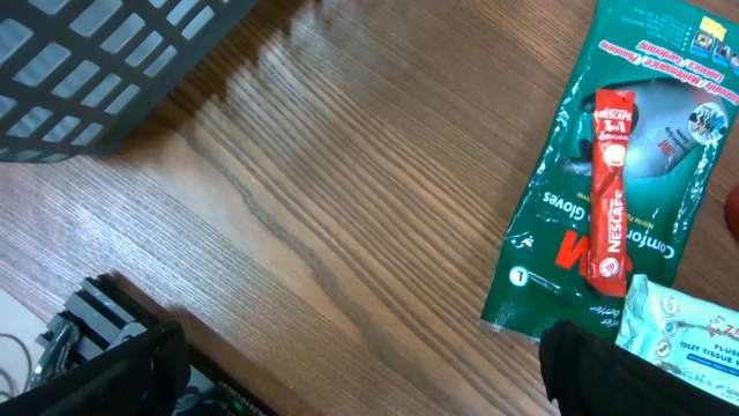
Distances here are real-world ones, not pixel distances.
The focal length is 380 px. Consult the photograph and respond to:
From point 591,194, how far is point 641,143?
0.185ft

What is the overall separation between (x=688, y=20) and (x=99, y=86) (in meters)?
0.423

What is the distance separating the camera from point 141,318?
0.918 ft

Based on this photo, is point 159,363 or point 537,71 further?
point 537,71

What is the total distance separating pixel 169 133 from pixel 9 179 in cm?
13.3

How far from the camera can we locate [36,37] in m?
0.171

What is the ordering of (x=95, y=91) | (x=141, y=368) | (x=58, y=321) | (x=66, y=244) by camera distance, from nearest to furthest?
(x=141, y=368), (x=95, y=91), (x=58, y=321), (x=66, y=244)

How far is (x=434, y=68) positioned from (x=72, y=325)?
33.7 cm

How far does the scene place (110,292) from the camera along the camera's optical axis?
0.283 meters

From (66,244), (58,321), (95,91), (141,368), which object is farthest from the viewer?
(66,244)

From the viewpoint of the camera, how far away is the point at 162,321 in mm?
295

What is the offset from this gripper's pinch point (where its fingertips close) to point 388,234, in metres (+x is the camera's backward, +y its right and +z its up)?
(-0.204, 0.015, 0.014)

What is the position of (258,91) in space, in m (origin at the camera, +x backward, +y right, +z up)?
(-0.303, -0.092, 0.095)

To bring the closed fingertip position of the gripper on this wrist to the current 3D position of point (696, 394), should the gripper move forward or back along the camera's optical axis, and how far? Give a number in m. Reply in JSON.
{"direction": "back", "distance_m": 0.035}

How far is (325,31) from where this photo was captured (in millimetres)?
305

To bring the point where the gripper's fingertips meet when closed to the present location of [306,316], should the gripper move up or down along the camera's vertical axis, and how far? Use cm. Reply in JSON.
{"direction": "down", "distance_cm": 5.1}

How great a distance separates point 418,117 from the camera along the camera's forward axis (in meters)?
0.303

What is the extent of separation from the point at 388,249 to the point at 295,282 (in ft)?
0.258

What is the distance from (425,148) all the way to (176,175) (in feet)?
0.662

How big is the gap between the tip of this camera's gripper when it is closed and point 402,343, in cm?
21.5

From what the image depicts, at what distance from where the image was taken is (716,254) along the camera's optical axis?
299 millimetres

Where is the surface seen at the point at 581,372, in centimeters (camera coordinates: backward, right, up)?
(-8.3, 4.7, -3.7)

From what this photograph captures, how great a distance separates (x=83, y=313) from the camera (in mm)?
274

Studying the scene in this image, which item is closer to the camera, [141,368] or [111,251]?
[141,368]

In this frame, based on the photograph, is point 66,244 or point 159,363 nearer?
point 159,363

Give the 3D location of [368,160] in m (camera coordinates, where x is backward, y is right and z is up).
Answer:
(-0.301, -0.002, 0.039)

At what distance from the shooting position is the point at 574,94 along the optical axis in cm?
29.0
